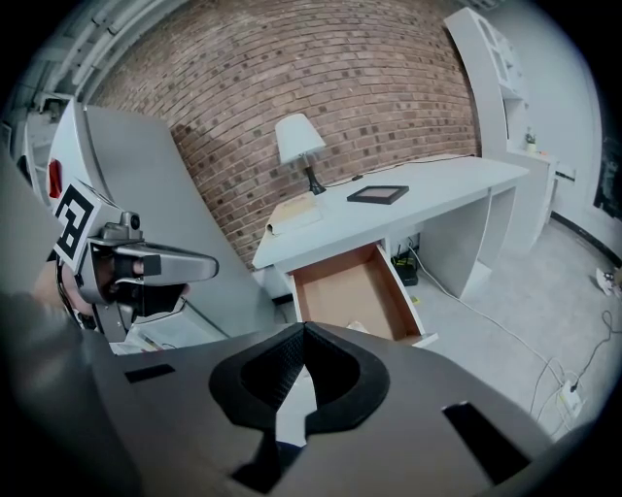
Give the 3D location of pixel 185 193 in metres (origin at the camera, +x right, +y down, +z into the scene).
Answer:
(-0.605, -0.270, 0.558)

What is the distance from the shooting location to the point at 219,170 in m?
0.68

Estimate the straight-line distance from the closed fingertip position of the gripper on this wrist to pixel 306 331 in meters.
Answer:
0.01

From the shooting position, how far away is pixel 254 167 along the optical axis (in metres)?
0.71

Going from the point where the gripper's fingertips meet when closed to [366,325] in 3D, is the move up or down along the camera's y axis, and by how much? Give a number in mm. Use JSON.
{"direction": "down", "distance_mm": 178}

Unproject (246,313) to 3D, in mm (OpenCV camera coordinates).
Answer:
(-352, 351, 734)

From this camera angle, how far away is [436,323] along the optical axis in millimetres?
616

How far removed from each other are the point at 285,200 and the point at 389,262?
65.3 centimetres

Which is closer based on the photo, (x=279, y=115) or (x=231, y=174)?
(x=279, y=115)

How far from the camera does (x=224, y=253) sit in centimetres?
75.8

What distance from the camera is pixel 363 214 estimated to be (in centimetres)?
33.9

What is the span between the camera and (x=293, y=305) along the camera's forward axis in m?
1.13

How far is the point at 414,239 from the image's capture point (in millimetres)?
936

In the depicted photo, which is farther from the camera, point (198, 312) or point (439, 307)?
point (439, 307)

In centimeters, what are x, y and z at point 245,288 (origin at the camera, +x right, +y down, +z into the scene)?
(-39.1, 23.8, 82.7)

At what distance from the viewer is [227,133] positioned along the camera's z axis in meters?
0.59

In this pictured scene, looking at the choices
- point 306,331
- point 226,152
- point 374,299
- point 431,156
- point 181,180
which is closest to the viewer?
point 306,331

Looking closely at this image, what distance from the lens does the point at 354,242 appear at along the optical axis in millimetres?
378

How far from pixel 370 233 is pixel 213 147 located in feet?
2.91

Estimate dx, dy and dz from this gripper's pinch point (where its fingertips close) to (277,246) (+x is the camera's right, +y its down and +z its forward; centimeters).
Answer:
(-7.5, -6.1, 25.2)

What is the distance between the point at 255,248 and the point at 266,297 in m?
0.39

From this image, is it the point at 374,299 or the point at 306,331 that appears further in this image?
the point at 374,299

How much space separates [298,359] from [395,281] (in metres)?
0.36

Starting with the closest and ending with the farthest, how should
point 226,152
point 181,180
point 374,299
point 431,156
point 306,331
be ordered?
point 306,331 < point 374,299 < point 181,180 < point 226,152 < point 431,156

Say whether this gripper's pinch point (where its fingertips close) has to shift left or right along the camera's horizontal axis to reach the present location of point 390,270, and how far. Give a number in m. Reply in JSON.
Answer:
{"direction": "right", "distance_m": 0.228}

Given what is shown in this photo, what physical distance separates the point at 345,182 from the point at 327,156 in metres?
0.18

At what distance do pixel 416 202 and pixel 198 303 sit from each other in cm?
76.6
